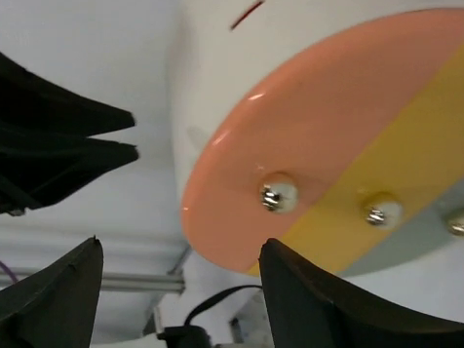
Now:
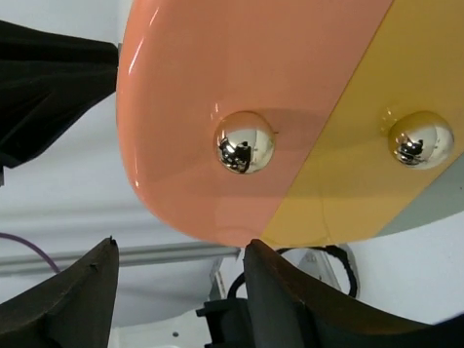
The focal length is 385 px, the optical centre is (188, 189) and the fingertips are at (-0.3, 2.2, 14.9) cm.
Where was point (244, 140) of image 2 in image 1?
[281, 191]
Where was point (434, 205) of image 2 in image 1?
[378, 258]
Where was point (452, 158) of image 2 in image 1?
[398, 226]
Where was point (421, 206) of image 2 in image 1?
[371, 257]
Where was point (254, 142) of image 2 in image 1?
[287, 194]
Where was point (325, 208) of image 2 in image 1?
[308, 248]
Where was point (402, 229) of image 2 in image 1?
[355, 274]
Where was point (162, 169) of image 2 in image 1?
[213, 201]
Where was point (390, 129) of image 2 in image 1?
[363, 200]
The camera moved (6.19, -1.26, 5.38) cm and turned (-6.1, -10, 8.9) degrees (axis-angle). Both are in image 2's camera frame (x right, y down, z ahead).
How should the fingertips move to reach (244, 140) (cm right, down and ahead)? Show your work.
Same point in image 1: (281, 191)
Lens distortion: small
Without the rotation = (281, 191) rotated by (6.1, 10, -8.9) degrees = (353, 128)
Parallax in x = 353 - 244 = 109 px
Pixels from centre = 353 - 188 = 165 px
Depth = (focal length * move right - pixels from centre * move ahead) / parallax = (385 * 6.19 - 165 * 5.38) / 109 = (2383.15 - 887.7) / 109 = 1495.45 / 109 = 13.7 cm
Right of the camera = (x - centre x) * depth / focal length = (244 - 188) * 13.7 / 385 = 2.0 cm
Down from the camera = (y - centre y) * depth / focal length = (140 - 189) * 13.7 / 385 = -1.7 cm
From the fingertips = (right, down, depth) - fingertips = (2.0, -1.7, 13.7) - (-0.3, 2.2, 14.9) = (2.3, -3.9, -1.2) cm
Between the fingers? no
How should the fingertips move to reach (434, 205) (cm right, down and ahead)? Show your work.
Same point in image 1: (378, 258)
Lens distortion: small
Without the rotation = (378, 258) rotated by (6.1, 10, -8.9) degrees = (474, 183)
Parallax in x = 474 - 434 = 40 px
Pixels from centre = 474 - 188 = 286 px
Depth = (focal length * move right - pixels from centre * move ahead) / parallax = (385 * 6.19 - 286 * 5.38) / 40 = (2383.15 - 1538.68) / 40 = 844.47 / 40 = 21.1 cm
Right of the camera: about 13.7 cm
Down from the camera: about 0.8 cm
From the fingertips = (right, down, depth) - fingertips = (13.7, 0.8, 21.1) - (-0.3, 2.2, 14.9) = (14.0, -1.4, 6.2) cm
Between the fingers? no
